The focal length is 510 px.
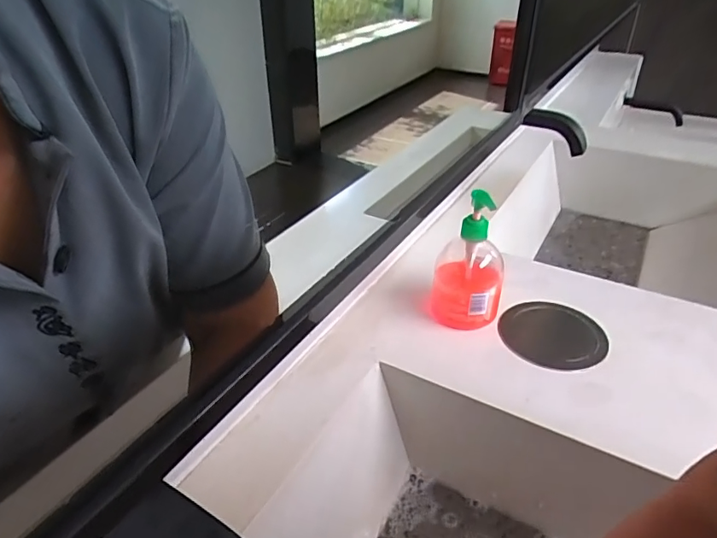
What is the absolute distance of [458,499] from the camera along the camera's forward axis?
623mm

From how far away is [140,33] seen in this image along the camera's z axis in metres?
0.33

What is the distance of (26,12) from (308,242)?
22.43 inches

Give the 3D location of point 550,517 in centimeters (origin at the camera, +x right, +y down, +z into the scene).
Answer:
(21.2, 27.3, 56.0)

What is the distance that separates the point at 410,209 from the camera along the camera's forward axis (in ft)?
3.35

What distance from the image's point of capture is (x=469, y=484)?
61.2 centimetres

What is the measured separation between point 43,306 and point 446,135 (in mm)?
1091

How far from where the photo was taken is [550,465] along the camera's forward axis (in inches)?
20.66

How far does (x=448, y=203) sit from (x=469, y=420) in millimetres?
599

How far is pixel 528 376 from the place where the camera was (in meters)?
0.56

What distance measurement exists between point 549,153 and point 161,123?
1.03m

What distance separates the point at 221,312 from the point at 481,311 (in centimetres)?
32.4

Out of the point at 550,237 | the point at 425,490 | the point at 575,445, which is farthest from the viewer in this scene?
the point at 550,237

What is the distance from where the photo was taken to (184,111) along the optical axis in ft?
1.14

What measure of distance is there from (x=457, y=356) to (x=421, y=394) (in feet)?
0.20

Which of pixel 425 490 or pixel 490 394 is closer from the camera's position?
pixel 490 394

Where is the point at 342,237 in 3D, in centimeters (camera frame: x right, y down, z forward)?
(-2.7, -5.3, 86.9)

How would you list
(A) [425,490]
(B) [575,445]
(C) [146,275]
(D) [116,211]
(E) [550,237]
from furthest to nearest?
(E) [550,237]
(A) [425,490]
(B) [575,445]
(C) [146,275]
(D) [116,211]

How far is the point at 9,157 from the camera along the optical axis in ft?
0.95

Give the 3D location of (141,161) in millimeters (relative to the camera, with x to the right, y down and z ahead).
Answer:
(-147, -72, 344)

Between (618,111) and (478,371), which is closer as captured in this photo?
(478,371)

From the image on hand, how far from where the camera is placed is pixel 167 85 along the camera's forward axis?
338 mm

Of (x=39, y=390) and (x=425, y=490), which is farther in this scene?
(x=425, y=490)
